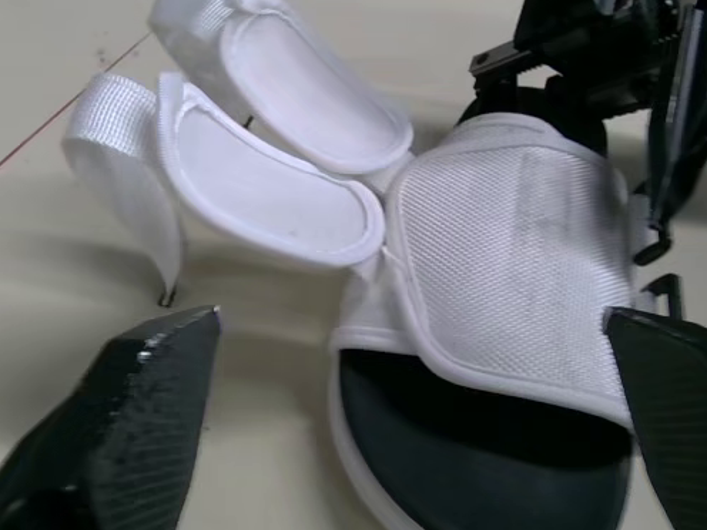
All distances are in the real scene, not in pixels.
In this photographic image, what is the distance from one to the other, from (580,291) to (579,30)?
97 millimetres

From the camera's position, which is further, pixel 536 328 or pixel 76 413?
pixel 536 328

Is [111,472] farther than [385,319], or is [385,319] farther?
[385,319]

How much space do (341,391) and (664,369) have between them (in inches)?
3.84

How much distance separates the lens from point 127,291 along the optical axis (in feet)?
0.73

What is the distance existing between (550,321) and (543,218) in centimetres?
3.5

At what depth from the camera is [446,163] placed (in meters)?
0.19

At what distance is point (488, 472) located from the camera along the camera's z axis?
0.14 meters

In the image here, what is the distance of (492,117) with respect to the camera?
19.6 centimetres

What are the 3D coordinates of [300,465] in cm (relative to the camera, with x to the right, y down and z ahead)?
(-1.6, 6.1, 16.9)

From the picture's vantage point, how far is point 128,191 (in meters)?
0.16

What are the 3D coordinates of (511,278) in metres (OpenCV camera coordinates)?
(0.044, 0.004, 0.155)

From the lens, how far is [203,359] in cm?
9.1

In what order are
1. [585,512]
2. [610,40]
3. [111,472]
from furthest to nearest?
1. [610,40]
2. [585,512]
3. [111,472]

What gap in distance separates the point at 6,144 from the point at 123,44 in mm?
130

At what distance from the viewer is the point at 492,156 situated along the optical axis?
18.3cm

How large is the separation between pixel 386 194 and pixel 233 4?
87 mm

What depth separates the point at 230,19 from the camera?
19.7cm

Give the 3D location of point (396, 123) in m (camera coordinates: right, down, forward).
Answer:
(0.016, -0.052, 0.209)

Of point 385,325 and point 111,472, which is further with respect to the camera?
point 385,325

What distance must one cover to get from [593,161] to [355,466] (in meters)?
0.12

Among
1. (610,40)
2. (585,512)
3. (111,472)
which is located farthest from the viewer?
(610,40)

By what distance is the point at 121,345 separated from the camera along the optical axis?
74mm
